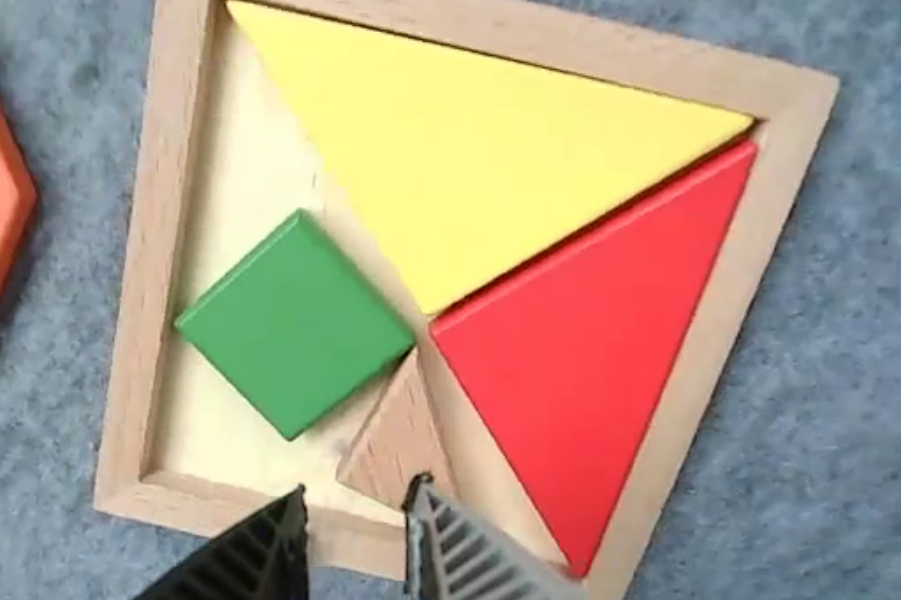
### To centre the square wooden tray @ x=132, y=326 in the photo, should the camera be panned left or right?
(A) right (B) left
B

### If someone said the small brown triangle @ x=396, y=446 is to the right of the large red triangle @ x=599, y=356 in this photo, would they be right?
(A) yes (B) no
B

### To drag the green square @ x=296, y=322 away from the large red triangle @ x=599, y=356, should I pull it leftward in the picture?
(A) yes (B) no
A

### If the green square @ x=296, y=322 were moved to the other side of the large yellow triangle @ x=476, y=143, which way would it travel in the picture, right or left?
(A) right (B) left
A

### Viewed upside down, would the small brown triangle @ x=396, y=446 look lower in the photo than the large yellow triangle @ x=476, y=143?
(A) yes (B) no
B

